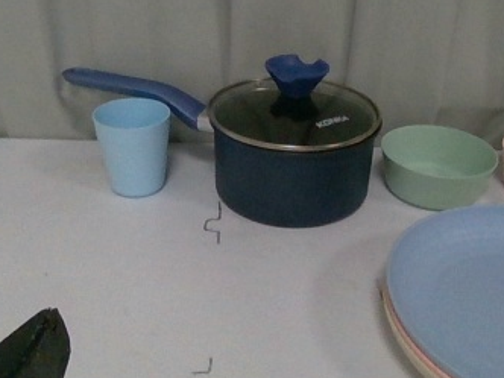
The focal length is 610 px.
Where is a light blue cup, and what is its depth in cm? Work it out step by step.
Position in the image: (129, 125)
Edges: (131, 97), (131, 196)
Size in pixels = 196 - 97 = 99 px
Actual size ≈ 10.3 cm
Distance = focal length × actual size / size in pixels = 610 × 10.3 / 99 = 63.5 cm
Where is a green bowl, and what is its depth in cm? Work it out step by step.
Position in the image: (450, 163)
Edges: (384, 166), (495, 166)
Size in pixels = 495 - 384 = 111 px
Actual size ≈ 11.1 cm
Distance = focal length × actual size / size in pixels = 610 × 11.1 / 111 = 61.0 cm
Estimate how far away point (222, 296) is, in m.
0.493
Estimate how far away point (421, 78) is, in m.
0.665
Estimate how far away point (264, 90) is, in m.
0.623
